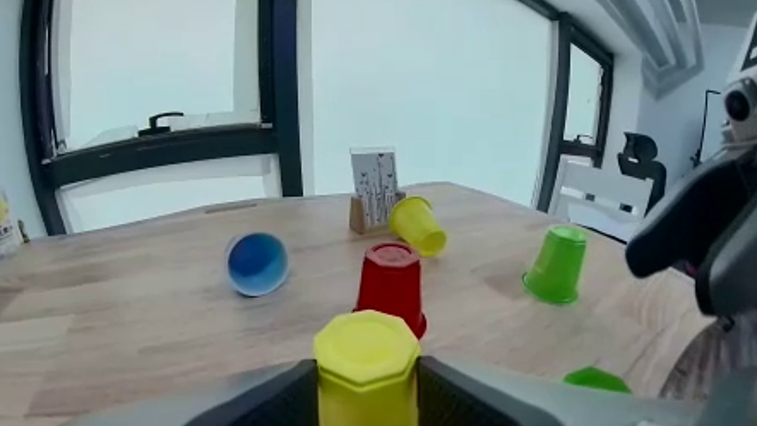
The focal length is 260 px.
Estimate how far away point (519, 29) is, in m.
1.107
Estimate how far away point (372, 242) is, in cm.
41.0
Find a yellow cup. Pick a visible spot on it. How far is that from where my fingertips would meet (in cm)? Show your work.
Where the fingertips would meet: at (377, 348), depth ≈ 11.0 cm
Yellow cup: at (415, 223), depth ≈ 35.9 cm
Ahead = object depth − fingertip depth = 35.9 − 11.0 = 24.9 cm
Right of the fingertips ≈ 7.1 cm
Down from the fingertips ≈ -6.2 cm
Distance = √(ahead² + right² + down²) = √(24.9² + 7.1² + (-6.2)²) = 26.6 cm
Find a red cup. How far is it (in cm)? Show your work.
Pixel: (389, 272)
Edge pixels: (361, 282), (420, 292)
Size in pixels = √((420 − 361)² + (292 − 282)²) = 60 px
Actual size ≈ 4.9 cm
Distance from the camera = focal length × actual size ÷ size in pixels = 260 × 4.9 ÷ 60 = 21.2 cm
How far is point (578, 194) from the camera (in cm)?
85.9
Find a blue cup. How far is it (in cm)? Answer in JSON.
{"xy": [256, 257], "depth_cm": 28.9}
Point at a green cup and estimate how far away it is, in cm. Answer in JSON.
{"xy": [552, 276], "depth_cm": 25.3}
